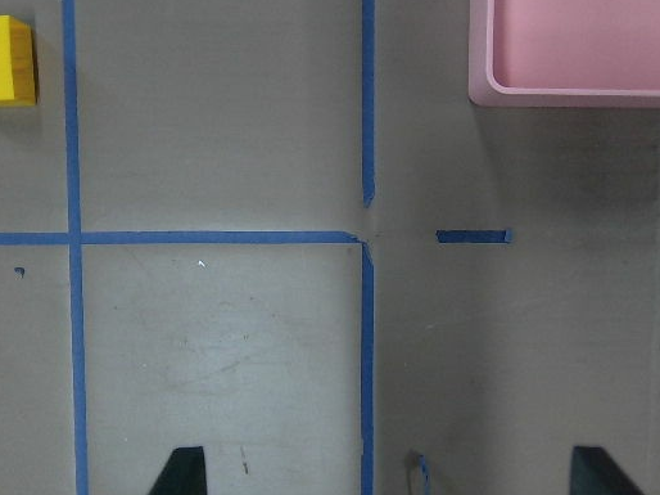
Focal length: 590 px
Need depth of the point at <374, 67> from the camera. (in cm) Roughly is fine.
46
Report the depth value at the point at <518, 170>. (in cm) Roughly is fine.
46
How far into the scene is the point at <428, 262>, counting from the camera in cm? Roughly is fine.
47
Can you tell how far the point at <622, 351> is from the camera in cm? Roughly is fine.
49
What depth does the camera see the point at <342, 217> at in cm? Roughly is fine.
47
Depth of the point at <385, 210> from the viewer in cm? Roughly is fine.
47
Compute the depth of the point at <478, 196> in camera coordinates. (in cm) Roughly is fine.
47
Give me the direct distance from the point at <478, 196> to the point at <385, 210>. (in cm) Roughly is fine.
7
